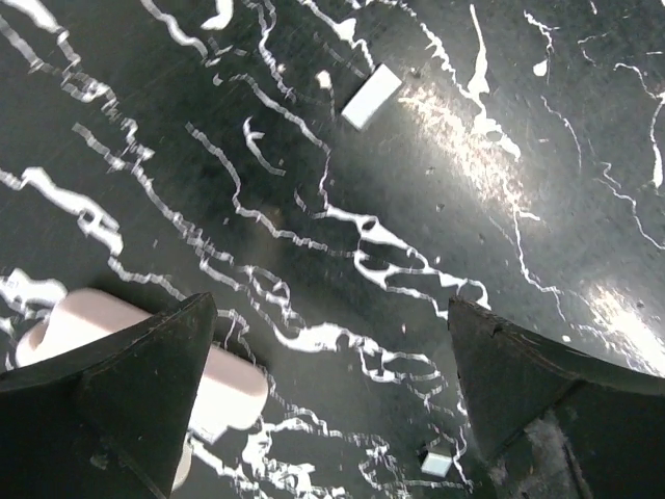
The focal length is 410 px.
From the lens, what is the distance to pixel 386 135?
17.6cm

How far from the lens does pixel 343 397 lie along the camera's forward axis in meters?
0.22

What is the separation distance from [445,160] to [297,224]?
7.2 cm

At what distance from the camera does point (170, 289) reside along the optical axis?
198mm

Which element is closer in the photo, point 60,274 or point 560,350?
point 560,350

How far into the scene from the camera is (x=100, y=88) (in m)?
0.17

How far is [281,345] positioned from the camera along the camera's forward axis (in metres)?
0.21

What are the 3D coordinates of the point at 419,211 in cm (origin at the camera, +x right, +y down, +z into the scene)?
(3.9, -1.9, 18.7)

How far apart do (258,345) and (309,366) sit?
0.095 feet

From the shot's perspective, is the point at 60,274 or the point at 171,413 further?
the point at 60,274

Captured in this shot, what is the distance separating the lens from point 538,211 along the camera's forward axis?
188 mm

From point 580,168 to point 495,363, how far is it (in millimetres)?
122

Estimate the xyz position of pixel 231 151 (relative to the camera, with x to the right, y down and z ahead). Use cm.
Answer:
(-4.5, -4.5, 17.8)

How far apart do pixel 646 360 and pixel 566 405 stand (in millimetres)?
190

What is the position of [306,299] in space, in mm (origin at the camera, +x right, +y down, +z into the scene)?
(-14, 23, 201)

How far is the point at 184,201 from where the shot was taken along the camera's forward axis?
0.605 feet

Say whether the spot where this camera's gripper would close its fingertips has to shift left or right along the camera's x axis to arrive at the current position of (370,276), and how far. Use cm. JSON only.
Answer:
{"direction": "right", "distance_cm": 2.0}

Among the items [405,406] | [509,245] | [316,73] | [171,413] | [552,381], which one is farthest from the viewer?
[405,406]

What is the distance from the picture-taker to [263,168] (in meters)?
0.18

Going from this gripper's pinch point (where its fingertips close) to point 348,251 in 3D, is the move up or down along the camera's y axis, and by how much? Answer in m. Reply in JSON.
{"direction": "up", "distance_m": 0.020}

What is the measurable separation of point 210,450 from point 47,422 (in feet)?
0.62

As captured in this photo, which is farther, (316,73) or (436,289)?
(436,289)

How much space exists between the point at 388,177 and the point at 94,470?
147 millimetres

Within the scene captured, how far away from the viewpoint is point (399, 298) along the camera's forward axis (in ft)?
0.66

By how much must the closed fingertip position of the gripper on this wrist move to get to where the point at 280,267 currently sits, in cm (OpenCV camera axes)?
(-2.4, -1.2, 4.6)

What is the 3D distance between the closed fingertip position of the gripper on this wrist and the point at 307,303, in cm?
5.4

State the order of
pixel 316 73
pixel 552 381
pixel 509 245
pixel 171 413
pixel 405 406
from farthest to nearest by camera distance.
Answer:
pixel 405 406
pixel 509 245
pixel 316 73
pixel 171 413
pixel 552 381
